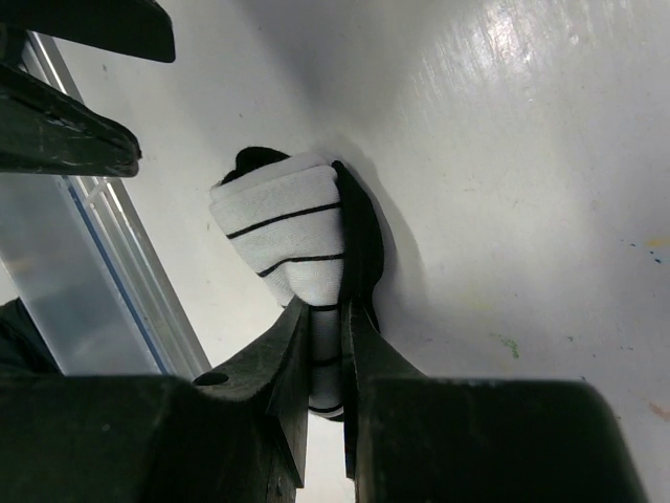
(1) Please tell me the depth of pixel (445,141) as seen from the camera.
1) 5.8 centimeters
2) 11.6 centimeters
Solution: 2
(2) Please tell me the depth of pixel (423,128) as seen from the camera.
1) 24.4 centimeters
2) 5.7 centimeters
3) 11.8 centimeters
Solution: 3
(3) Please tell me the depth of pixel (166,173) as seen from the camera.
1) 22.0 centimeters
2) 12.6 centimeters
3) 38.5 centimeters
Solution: 1
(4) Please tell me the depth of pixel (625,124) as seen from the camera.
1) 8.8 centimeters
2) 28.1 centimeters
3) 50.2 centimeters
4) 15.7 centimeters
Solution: 1
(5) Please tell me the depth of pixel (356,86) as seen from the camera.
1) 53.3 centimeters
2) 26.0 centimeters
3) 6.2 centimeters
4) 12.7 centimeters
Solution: 4
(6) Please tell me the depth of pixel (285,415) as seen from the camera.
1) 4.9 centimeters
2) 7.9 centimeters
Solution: 2
